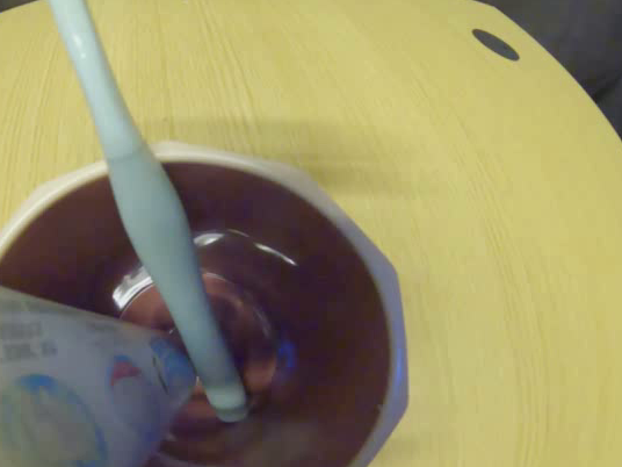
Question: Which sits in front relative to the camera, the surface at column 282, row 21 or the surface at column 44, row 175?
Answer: That's the surface at column 44, row 175.

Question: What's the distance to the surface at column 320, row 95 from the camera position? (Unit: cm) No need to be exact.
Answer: I'd estimate 25 cm.

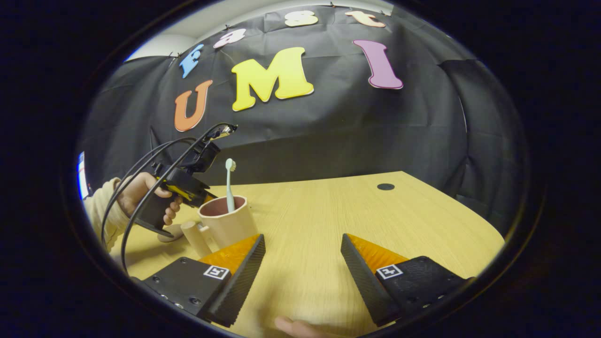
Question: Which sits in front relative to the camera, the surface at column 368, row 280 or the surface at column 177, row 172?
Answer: That's the surface at column 368, row 280.

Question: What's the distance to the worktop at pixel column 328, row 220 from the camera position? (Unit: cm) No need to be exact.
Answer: I'd estimate 28 cm.

